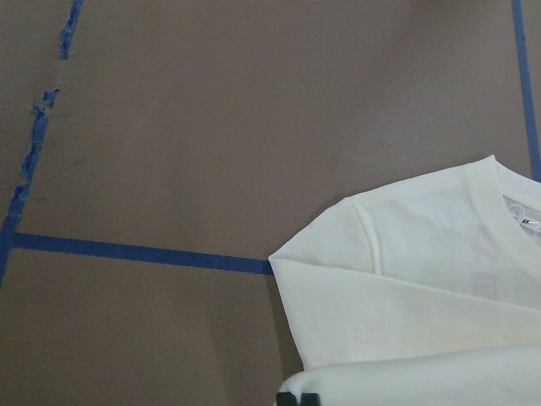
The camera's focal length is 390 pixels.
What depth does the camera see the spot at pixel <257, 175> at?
298 millimetres
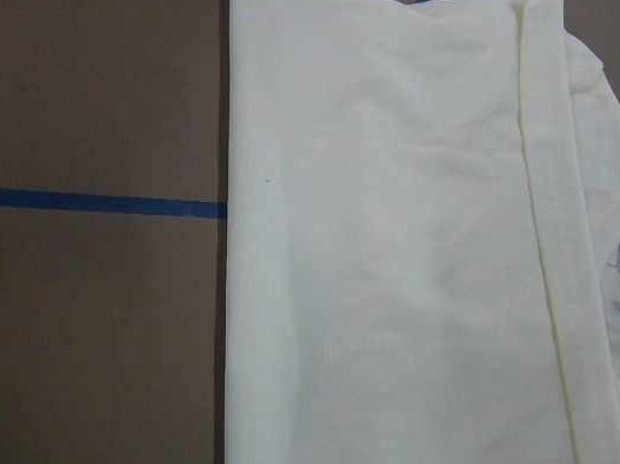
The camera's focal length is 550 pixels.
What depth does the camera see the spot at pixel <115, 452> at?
288 millimetres
